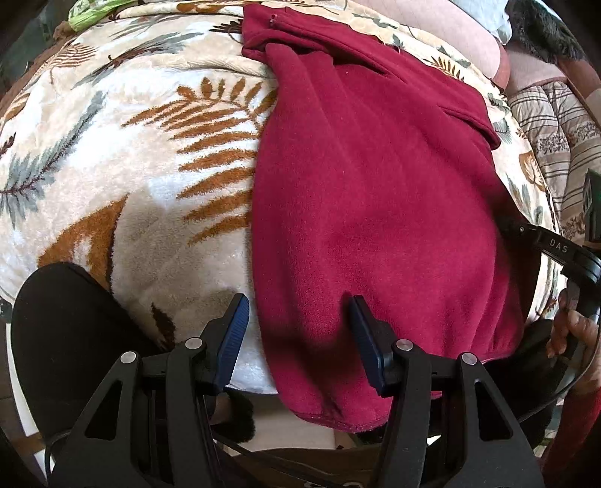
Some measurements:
distance camera to the spot at (x=478, y=137) ... 22.1 cm.
depth at the spot at (x=238, y=92) ... 16.2 cm.
range to the spot at (x=373, y=352) ... 7.6 cm.
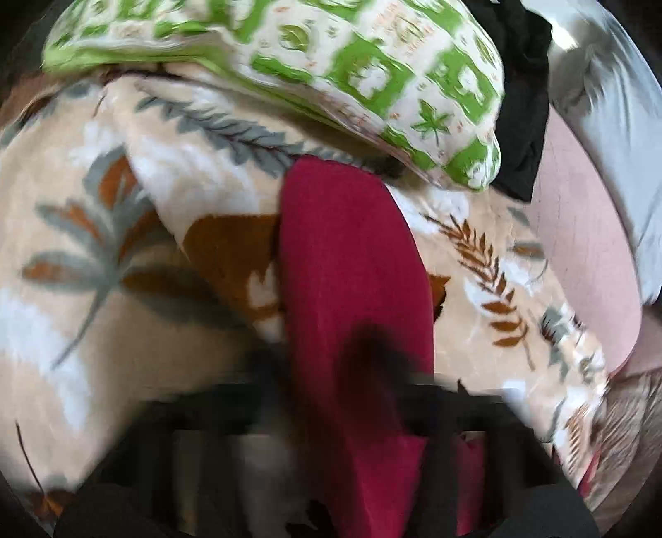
distance camera to the spot at (x=431, y=197) ... 23.0 cm.
depth at the spot at (x=528, y=190) ... 21.6 cm.
range to the spot at (x=366, y=177) ... 16.7 cm.
